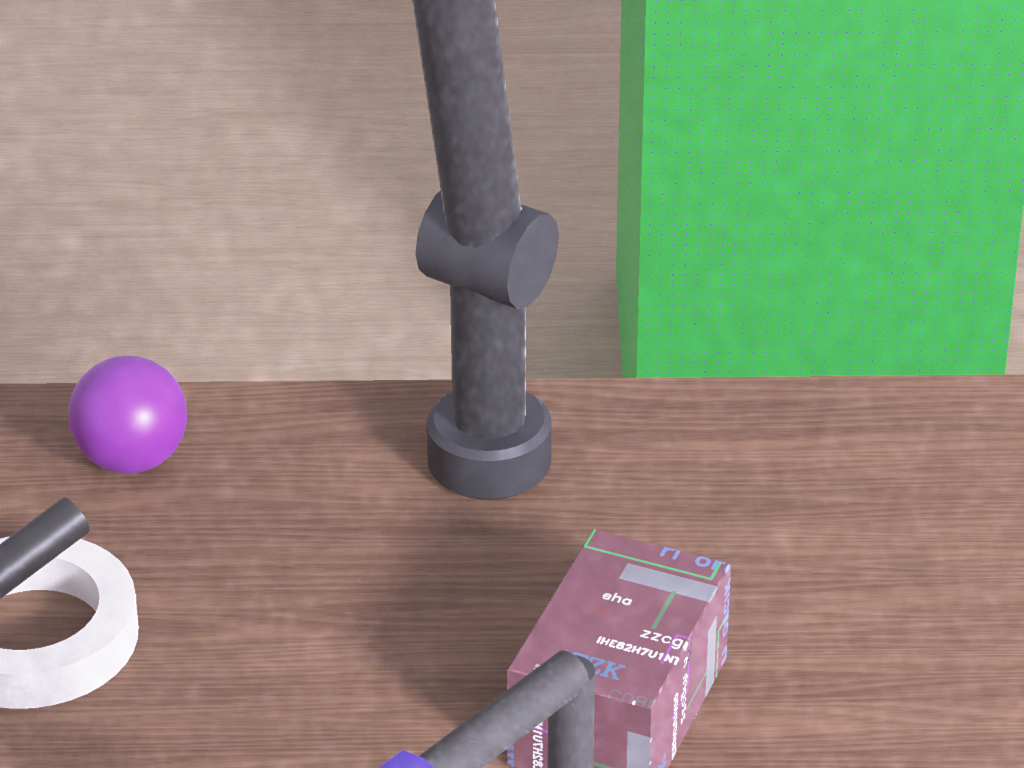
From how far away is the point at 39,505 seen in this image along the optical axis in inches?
72.75

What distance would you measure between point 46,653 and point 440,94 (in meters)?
0.356

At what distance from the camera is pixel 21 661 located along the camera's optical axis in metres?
1.708

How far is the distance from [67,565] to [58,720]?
4.01 inches

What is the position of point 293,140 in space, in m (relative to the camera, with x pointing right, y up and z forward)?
(-0.240, 0.267, 3.607)

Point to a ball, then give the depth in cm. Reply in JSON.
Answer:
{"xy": [127, 414], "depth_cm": 182.6}

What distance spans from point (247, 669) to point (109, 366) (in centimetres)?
20.9

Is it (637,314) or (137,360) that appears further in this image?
(637,314)

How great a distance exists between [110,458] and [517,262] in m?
0.264

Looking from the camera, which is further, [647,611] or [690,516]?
[690,516]

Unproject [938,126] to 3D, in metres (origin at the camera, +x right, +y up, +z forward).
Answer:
(0.361, 0.218, 2.788)

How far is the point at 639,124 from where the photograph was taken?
2.847 meters

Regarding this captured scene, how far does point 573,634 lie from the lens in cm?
165.9

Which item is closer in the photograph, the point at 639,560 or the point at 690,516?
the point at 639,560

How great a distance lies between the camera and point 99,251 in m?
3.439

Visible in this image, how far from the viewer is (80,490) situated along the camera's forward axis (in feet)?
6.097

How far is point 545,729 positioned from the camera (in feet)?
5.423

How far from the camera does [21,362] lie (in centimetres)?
328.5
